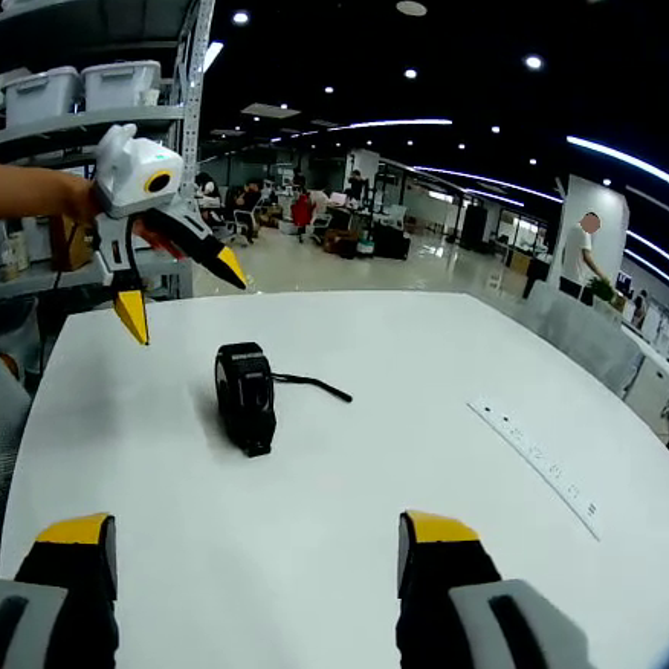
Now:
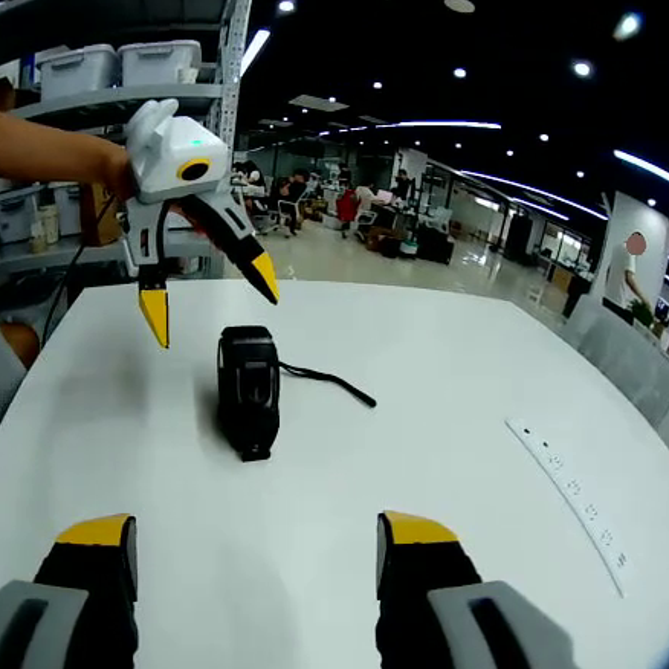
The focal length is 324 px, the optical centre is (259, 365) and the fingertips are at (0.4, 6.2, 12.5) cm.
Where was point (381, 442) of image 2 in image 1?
[360, 431]
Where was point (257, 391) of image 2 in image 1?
[258, 397]
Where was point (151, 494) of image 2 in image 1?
[163, 499]
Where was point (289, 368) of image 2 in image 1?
[274, 376]
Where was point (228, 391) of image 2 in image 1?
[230, 400]
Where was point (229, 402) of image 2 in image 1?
[232, 409]
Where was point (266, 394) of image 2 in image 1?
[264, 399]
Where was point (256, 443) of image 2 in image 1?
[259, 440]
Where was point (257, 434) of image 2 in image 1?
[258, 433]
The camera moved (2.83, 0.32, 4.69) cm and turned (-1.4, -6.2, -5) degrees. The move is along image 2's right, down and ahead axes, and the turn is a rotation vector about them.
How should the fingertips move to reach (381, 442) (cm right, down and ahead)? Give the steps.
Match in image 1: (360, 431)
Lens distortion: too large to triangulate
Depth by eye: about 29.1 cm
Right of the camera: about 11.8 cm
Down from the camera: about 7.4 cm
Offset = (right, down, depth) - fingertips = (11.8, 7.4, 29.1) - (0.4, 6.2, 12.5) = (11.4, 1.2, 16.6) cm
Is that point where the fingertips would close? no
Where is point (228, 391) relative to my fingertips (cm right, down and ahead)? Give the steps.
Match in image 1: (230, 400)
Lens distortion: small
With the camera's turn undone = (230, 400) rotated by (1.4, 6.2, 5) degrees = (263, 391)
Shift in x = 263 - 228 = 35 px
Pixels from centre = 263 - 259 = 4 px
Depth = (focal length * move right - pixels from centre * move ahead) / shift = (324 * 2.83 - 4 * 4.69) / 35 = (916.92 - 18.76) / 35 = 898.16 / 35 = 25.7 cm
Right of the camera = (x - centre x) * depth / focal length = (228 - 259) * 25.7 / 324 = -2.5 cm
Down from the camera = (y - centre y) * depth / focal length = (391 - 365) * 25.7 / 324 = 2.1 cm
Offset = (right, down, depth) - fingertips = (-2.5, 2.1, 25.7) - (0.4, 6.2, 12.5) = (-2.9, -4.1, 13.2) cm
Is that point where the fingertips would close? no
